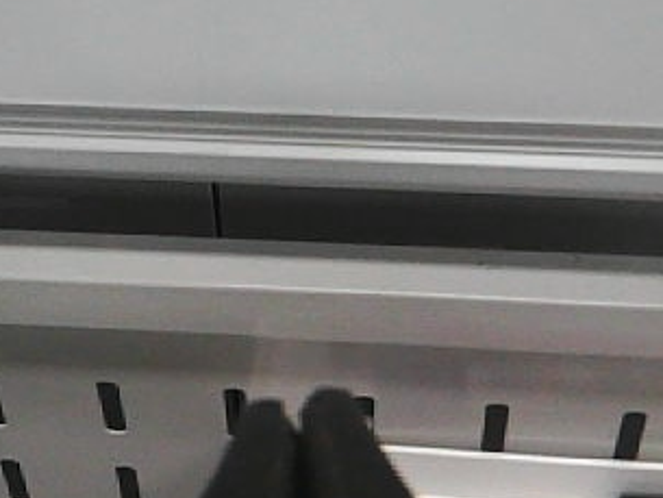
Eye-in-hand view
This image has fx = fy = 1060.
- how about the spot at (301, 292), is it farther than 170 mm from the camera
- Yes
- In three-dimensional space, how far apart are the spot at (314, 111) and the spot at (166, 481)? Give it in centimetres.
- Around 18.4 cm
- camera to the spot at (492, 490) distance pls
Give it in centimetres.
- Around 34.2 cm
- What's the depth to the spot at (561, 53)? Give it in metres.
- Around 0.238 m
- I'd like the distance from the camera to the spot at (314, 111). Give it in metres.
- Around 0.253 m
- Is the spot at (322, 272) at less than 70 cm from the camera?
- Yes
